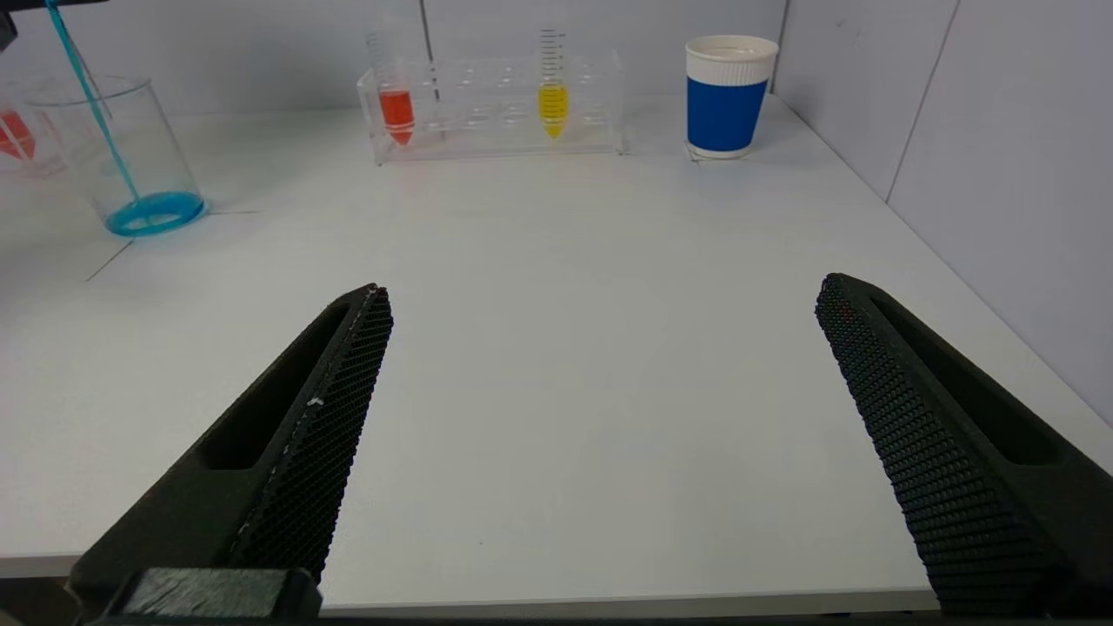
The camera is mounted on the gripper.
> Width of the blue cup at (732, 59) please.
approx. 6.3cm
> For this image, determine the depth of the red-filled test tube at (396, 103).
approx. 51.6cm
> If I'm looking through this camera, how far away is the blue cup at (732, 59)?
approx. 45.4cm
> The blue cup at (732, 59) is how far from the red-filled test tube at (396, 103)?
approx. 29.6cm
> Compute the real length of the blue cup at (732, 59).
approx. 10.7cm
